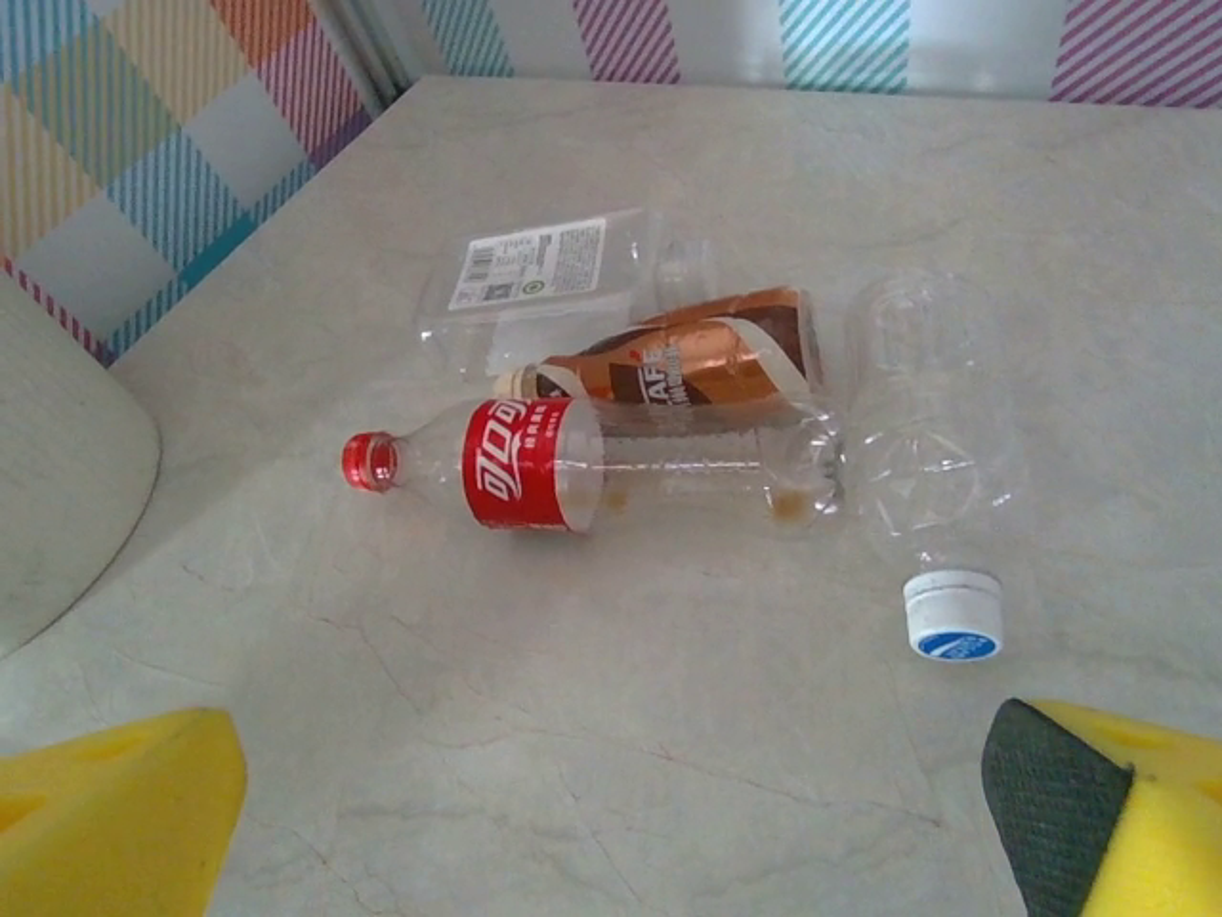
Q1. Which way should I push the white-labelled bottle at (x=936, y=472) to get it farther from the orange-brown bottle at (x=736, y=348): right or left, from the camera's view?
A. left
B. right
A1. B.

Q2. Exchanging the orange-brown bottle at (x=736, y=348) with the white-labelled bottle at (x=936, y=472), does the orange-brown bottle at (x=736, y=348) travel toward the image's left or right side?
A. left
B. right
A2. B.

